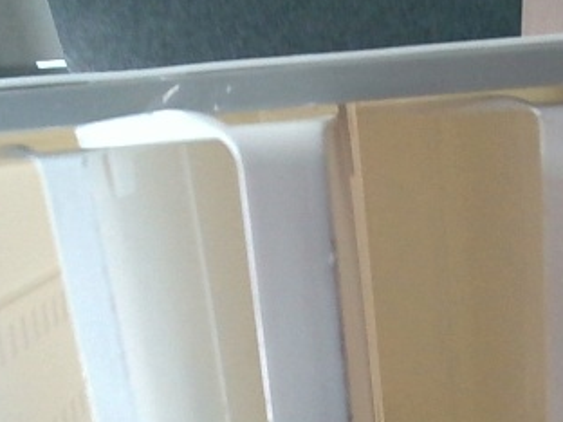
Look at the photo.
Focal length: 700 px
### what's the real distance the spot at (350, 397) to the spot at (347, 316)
1.3cm

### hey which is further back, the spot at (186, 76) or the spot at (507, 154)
the spot at (507, 154)

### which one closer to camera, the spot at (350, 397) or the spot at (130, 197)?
the spot at (350, 397)

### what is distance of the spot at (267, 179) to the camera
11.0cm

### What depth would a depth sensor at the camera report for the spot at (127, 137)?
19.1cm

